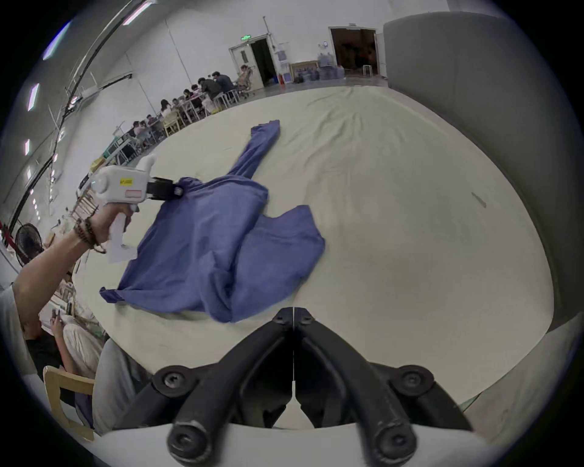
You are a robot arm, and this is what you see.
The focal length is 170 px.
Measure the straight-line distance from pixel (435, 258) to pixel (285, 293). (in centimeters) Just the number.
20.3

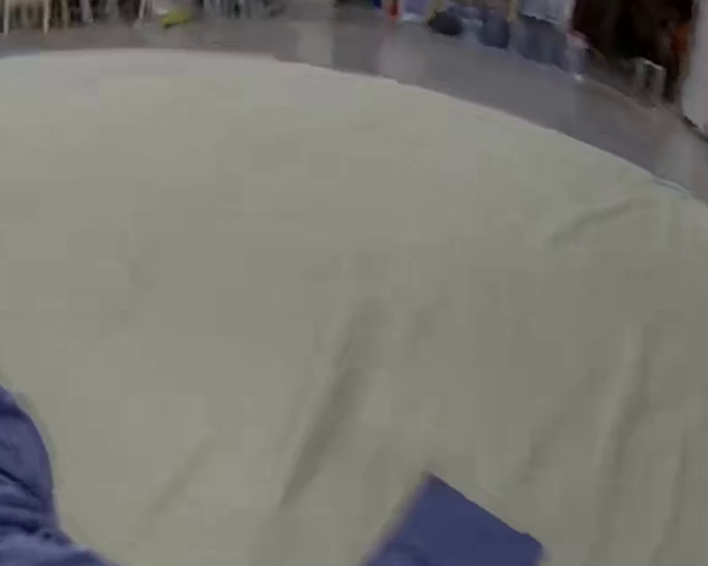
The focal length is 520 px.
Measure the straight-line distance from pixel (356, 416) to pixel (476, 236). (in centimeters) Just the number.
30.2

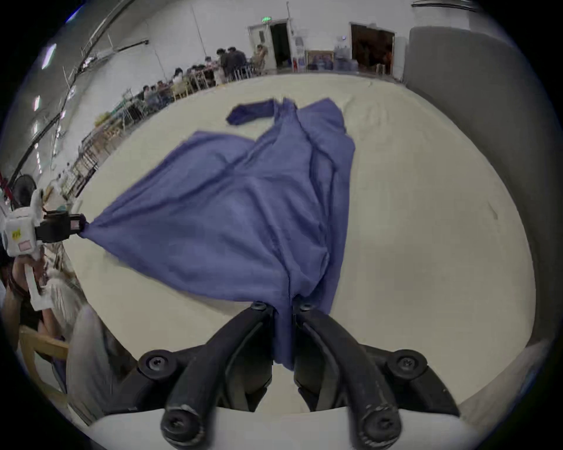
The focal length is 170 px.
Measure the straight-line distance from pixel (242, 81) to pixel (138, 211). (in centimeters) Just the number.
118.6

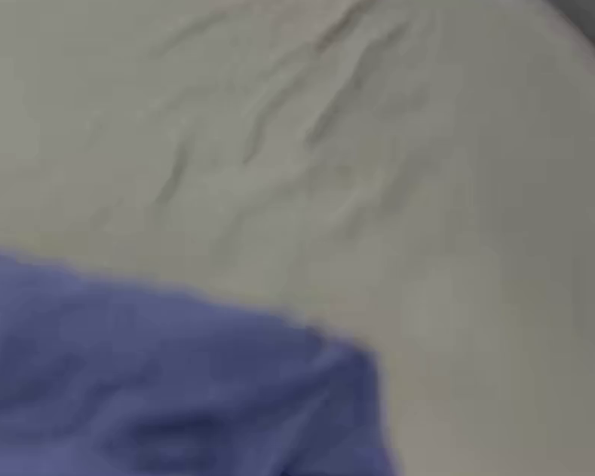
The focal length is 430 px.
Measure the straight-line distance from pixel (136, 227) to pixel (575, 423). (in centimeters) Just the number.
29.2

